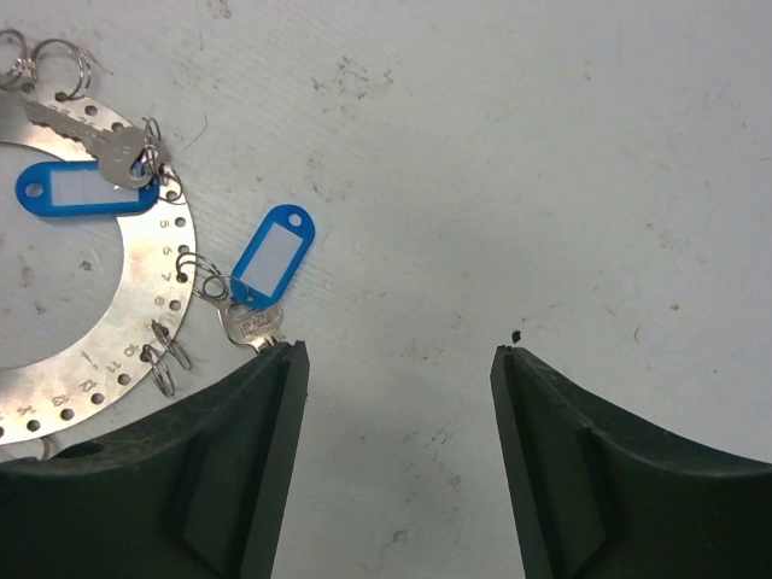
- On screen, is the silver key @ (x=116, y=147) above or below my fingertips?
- above
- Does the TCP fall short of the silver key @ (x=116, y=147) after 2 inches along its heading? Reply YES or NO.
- YES
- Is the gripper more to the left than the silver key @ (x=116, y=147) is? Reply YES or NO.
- NO
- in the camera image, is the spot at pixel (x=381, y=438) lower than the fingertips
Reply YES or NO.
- YES
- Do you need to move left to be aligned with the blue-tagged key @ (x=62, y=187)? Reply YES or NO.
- YES
